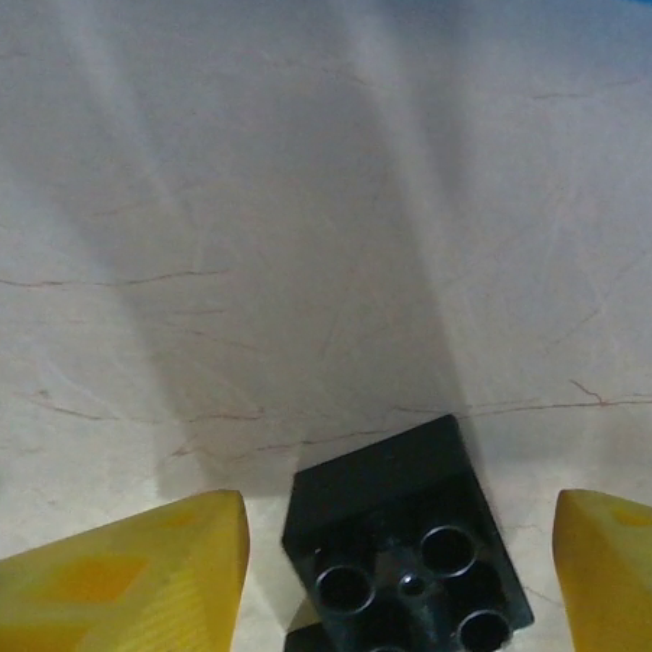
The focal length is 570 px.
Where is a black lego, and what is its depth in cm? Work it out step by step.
Pixel: (396, 513)
Edges: (306, 597), (495, 523)
Apparent size = √((495 − 306)² + (597 − 523)²) = 203 px
True size ≈ 3.0 cm
Distance from the camera = focal length × true size / apparent size = 570 × 3.0 / 203 = 8.4 cm
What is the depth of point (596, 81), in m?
0.089
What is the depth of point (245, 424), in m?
0.100
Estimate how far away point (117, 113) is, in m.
0.086
